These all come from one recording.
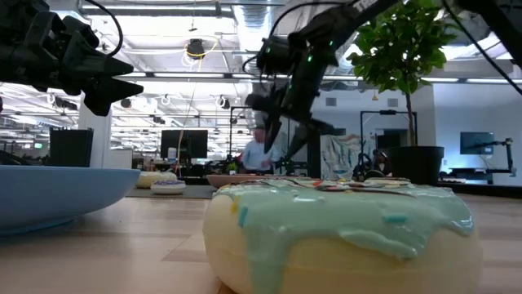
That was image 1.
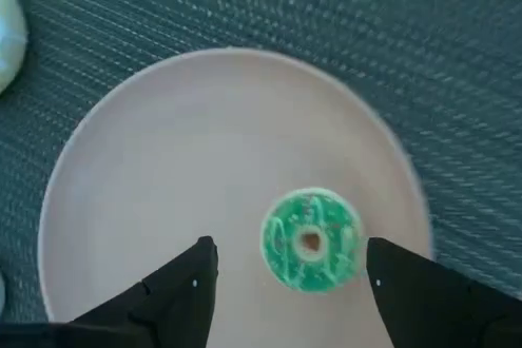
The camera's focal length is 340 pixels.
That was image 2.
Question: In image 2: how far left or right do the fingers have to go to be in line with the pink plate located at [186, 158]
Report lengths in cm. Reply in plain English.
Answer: The lateral offset of the pink plate located at [186, 158] from the gripper fingertips is 5 centimeters left.

